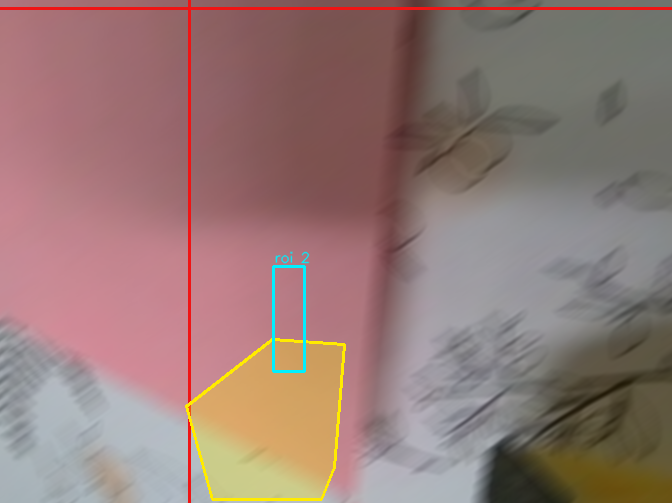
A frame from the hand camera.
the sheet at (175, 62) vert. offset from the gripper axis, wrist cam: up by 3.9 cm
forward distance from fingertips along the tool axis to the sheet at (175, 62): 4.1 cm
